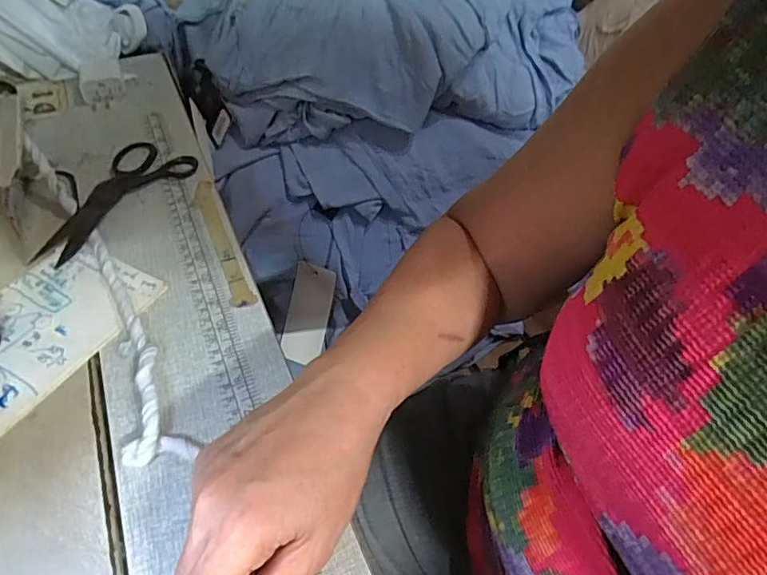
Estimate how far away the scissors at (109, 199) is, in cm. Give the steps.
Edge pixels: (31, 262), (187, 155)
Physical span across the line of sight ≈ 16.2 cm
Span in the image = √((187 − 31)² + (262 − 155)²) = 189 px
Focal length ≈ 550 px
Distance = focal length × physical span / span in the image = 550 × 16.2 / 189 = 47.1 cm
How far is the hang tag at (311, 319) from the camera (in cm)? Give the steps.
Edge pixels: (320, 266), (297, 364)
Physical span across the line of sight ≈ 11.2 cm
Span in the image = √((320 − 297)² + (364 − 266)²) = 101 px
Distance = focal length × physical span / span in the image = 550 × 11.2 / 101 = 61.0 cm
